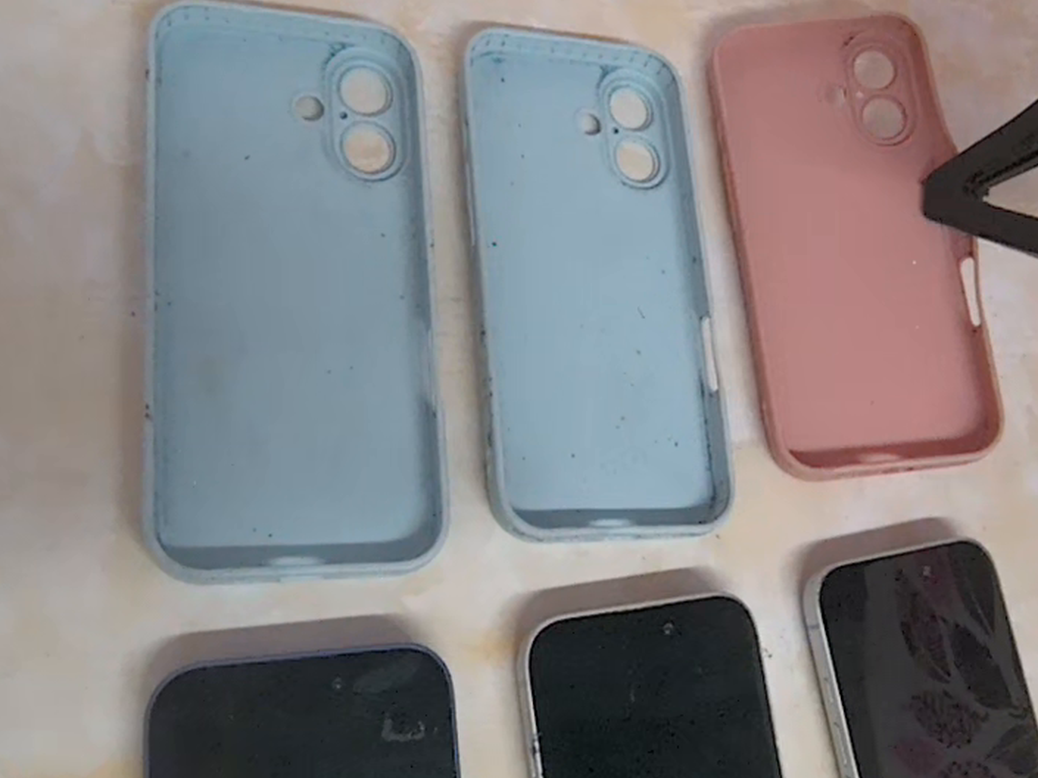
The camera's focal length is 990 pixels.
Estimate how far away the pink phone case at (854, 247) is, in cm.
34.5
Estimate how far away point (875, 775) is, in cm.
28.8
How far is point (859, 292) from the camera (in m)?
0.334
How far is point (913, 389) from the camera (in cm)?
33.2
